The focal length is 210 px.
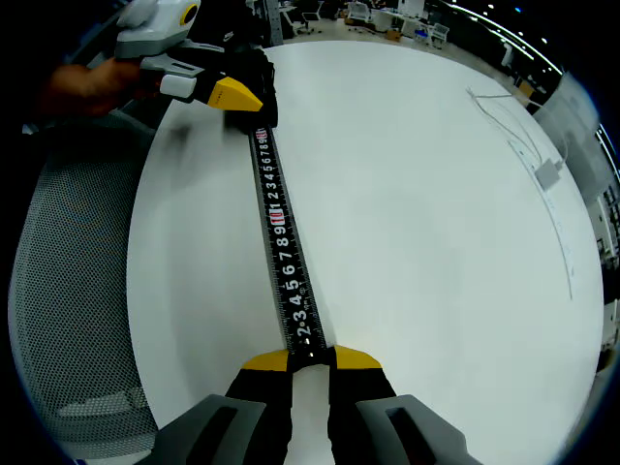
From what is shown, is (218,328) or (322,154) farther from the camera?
(322,154)

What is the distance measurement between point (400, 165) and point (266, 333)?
0.590 ft

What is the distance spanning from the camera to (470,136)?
19.2 cm

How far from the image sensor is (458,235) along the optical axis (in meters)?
0.14

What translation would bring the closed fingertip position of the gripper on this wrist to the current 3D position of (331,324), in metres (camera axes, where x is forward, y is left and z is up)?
(0.002, -0.009, 0.011)

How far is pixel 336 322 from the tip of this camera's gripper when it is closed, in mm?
17

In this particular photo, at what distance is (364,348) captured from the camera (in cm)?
12.1

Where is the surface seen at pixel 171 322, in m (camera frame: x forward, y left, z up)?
(0.127, 0.112, -0.061)

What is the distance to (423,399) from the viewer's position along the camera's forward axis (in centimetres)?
10.4

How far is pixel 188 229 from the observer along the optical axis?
0.502 feet

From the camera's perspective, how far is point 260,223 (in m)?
0.15

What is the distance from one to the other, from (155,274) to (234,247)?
0.08 m

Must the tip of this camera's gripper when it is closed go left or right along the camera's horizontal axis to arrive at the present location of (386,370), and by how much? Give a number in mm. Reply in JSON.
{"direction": "right", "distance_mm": 46}

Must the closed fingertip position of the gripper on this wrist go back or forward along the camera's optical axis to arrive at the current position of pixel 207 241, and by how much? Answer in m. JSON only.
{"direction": "forward", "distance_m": 0.023}

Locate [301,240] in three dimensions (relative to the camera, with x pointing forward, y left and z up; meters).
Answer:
(0.147, 0.008, 0.004)

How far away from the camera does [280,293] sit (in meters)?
0.12

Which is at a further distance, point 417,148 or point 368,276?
point 417,148

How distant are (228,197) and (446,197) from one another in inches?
7.70

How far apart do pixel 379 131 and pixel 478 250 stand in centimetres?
15.4

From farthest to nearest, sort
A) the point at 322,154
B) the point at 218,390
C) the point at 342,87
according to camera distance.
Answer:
the point at 342,87, the point at 322,154, the point at 218,390

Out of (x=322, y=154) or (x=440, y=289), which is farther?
(x=322, y=154)

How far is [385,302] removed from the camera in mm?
131

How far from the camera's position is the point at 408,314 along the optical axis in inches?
5.01

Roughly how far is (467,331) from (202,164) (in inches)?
11.29

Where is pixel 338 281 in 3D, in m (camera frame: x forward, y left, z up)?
(0.136, -0.018, -0.024)

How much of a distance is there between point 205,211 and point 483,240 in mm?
254

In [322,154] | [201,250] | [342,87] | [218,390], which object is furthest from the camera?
[342,87]
